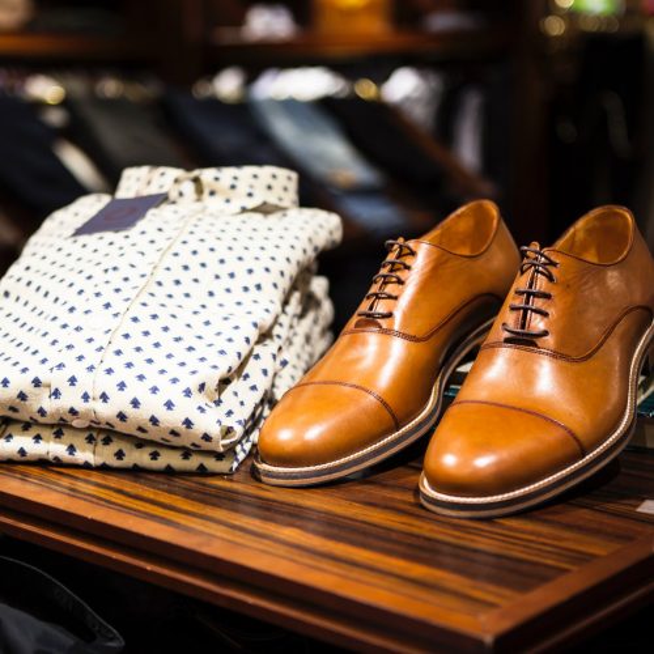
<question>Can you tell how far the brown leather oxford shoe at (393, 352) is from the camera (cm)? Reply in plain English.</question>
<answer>Approximately 118.1 cm.</answer>
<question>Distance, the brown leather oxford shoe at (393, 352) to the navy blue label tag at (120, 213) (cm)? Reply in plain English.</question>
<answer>The distance is about 29.0 cm.</answer>
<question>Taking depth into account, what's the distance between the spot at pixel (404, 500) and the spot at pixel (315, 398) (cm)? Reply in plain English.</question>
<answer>My estimate is 9.6 cm.</answer>
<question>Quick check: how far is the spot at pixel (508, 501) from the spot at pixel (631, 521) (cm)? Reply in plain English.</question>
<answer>Somewhere around 8.5 cm.</answer>
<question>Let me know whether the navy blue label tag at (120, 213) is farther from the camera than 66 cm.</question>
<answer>yes</answer>
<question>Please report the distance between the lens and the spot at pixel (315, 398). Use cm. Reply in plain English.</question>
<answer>Estimated at 116.4 cm.</answer>
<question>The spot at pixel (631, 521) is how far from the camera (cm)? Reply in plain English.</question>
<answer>About 109.9 cm from the camera.</answer>
